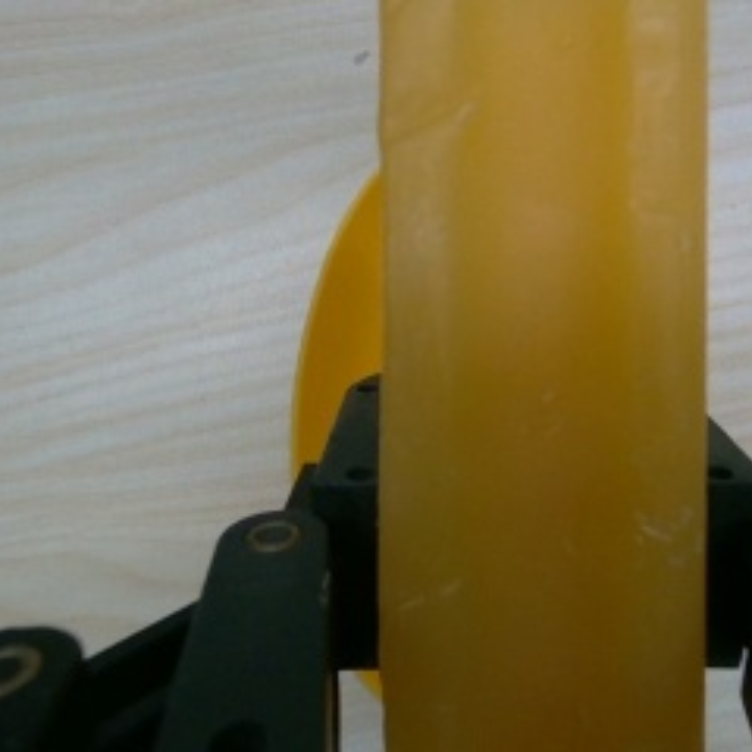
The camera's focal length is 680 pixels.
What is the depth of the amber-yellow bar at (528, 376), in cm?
6.9
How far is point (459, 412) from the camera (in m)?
0.066
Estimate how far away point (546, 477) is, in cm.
6.5
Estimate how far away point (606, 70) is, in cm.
6.4
